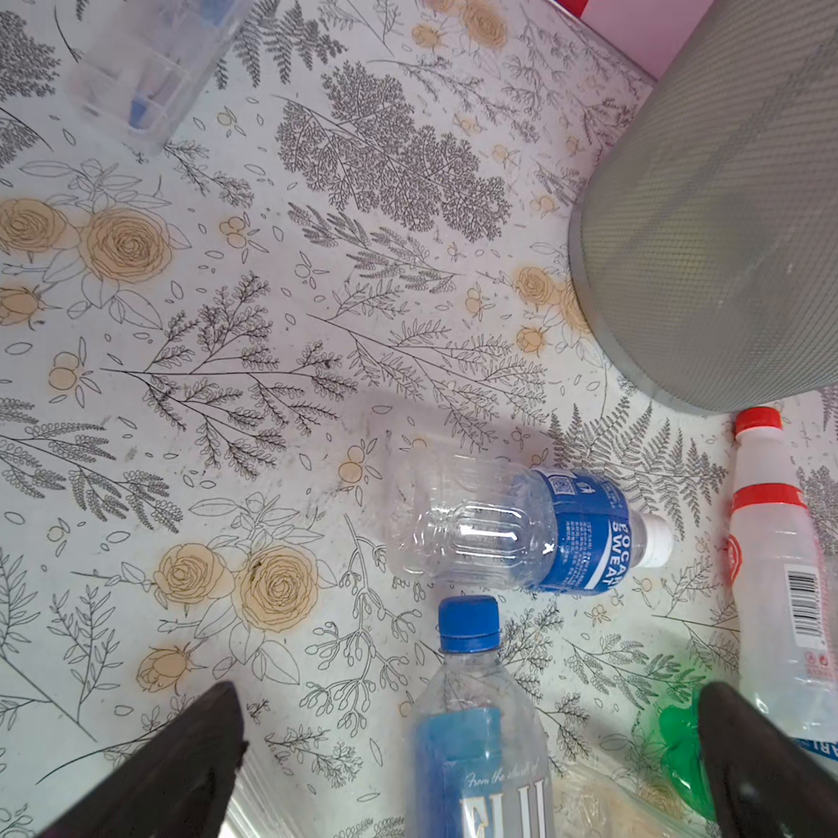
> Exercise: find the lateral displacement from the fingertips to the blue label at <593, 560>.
Right 6.3 cm.
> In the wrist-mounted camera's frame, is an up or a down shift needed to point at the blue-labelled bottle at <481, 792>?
Down.
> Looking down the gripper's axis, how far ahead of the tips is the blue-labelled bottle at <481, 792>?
5.1 cm.
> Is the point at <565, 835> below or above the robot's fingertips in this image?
Below.
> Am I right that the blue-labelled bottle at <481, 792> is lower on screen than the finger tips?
Yes.
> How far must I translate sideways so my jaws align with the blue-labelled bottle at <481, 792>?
Right 0.5 cm.
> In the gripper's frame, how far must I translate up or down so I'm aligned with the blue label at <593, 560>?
Down 7.0 cm.
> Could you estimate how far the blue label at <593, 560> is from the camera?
23.8 cm.
